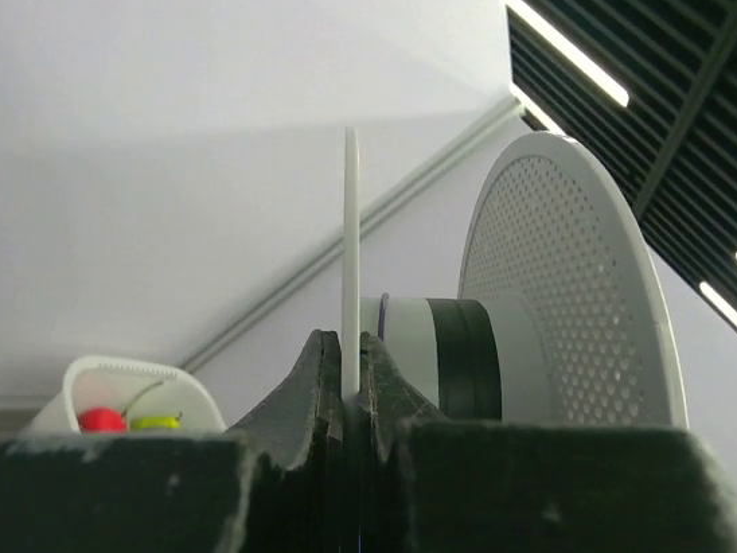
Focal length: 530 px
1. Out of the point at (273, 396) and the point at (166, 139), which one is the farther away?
the point at (166, 139)
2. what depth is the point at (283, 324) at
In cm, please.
103.0 centimetres
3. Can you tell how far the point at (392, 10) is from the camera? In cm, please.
64.9 centimetres
